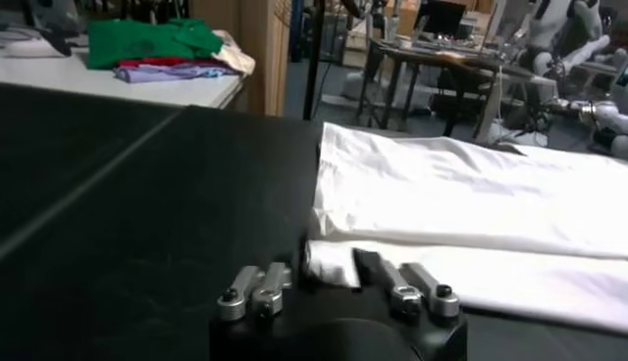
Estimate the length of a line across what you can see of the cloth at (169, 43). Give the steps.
True size ~ 28.6 cm
Opposite edges: (89, 44), (221, 43)
Size in the image = sqrt((221 - 89)**2 + (44 - 43)**2) = 132 px
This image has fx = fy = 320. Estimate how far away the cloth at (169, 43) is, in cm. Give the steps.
Depth = focal length * true size / size in the image = 320 * 28.6 / 132 = 69.3 cm
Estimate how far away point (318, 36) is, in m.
1.29
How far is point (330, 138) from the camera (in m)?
0.47
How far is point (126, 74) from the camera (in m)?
0.63
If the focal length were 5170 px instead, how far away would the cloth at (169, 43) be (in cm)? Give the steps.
Depth = focal length * true size / size in the image = 5170 * 28.6 / 132 = 1120.2 cm
